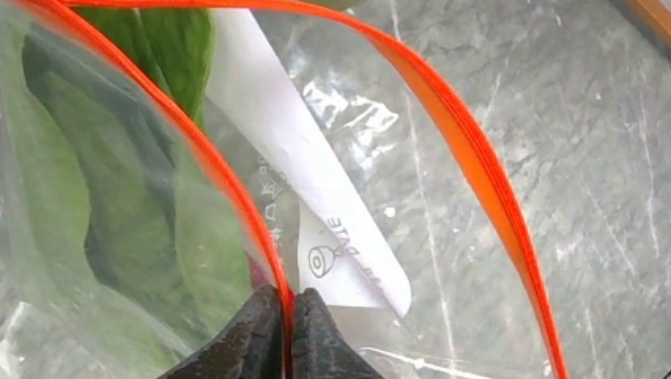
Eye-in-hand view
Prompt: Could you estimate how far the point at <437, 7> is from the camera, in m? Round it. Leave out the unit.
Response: 0.48

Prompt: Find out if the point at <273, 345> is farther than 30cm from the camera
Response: No

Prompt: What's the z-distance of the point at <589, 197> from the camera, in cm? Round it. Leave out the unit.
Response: 52

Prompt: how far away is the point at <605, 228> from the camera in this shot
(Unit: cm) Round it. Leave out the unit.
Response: 52

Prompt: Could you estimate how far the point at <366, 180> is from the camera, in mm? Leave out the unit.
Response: 424

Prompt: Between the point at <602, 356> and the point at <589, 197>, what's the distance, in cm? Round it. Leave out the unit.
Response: 12

